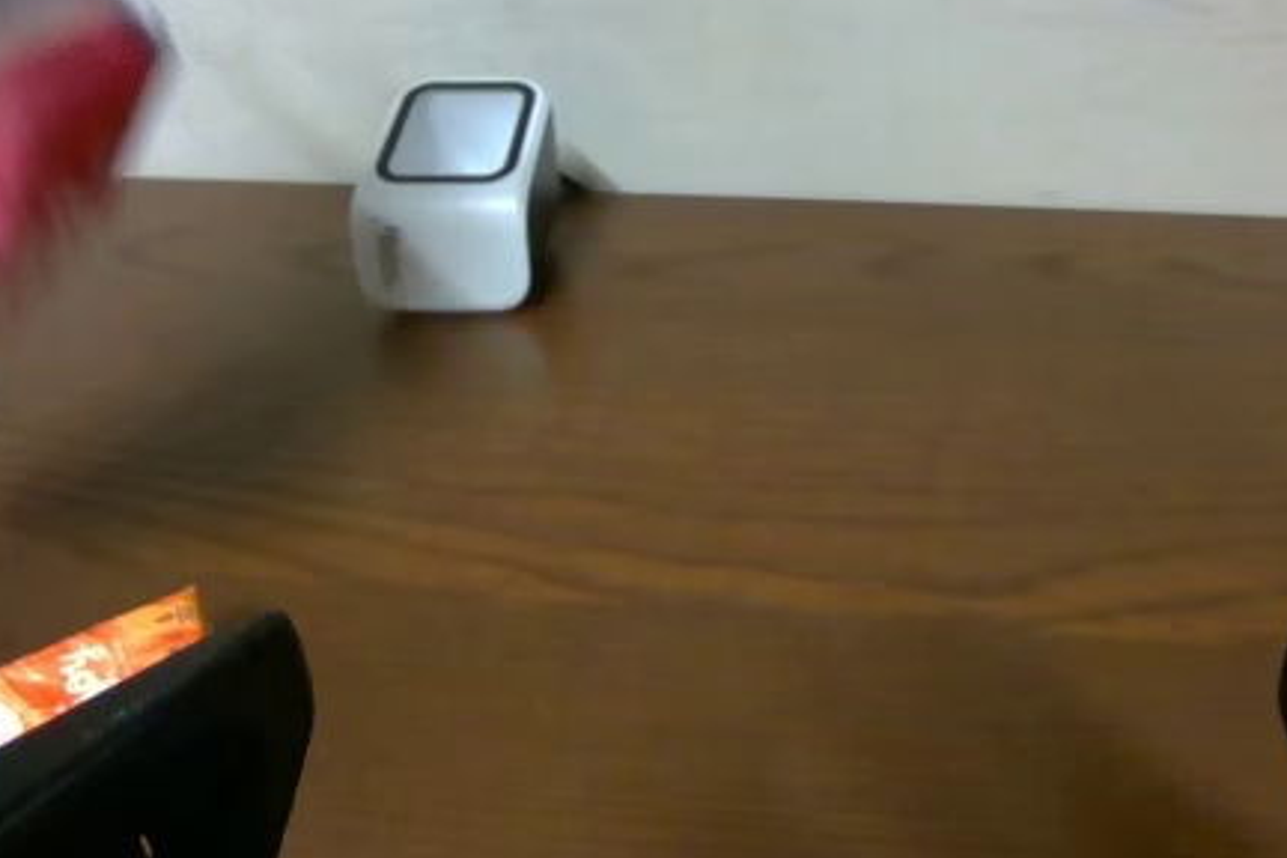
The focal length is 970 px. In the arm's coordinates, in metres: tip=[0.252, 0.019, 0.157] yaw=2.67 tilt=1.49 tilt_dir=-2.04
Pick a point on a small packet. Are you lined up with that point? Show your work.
Small packet: pixel (25, 692)
Going straight down, the gripper lands: below the picture
Error right in the picture ~ -0.208 m
Error up in the picture ~ 0.111 m
Picture right, in the arm's axes = (cos(yaw), sin(yaw)) = (cos(2.67), sin(2.67)) = (-0.891, 0.454)
Picture up, in the arm's axes = (-sin(yaw), cos(yaw)) = (-0.454, -0.891)
Move = error right * picture right + error up * picture up = -0.208 * (-0.891, 0.454) + 0.111 * (-0.454, -0.891) = (0.135, -0.193) m
Target = tip + move = (0.252, 0.019) + (0.135, -0.193) = (0.387, -0.174) m
Distance to move = sqrt(0.135**2 + (-0.193)**2) = 0.236 m
Lined up (within 0.02 m)? 0.236 >= 0.02, so no
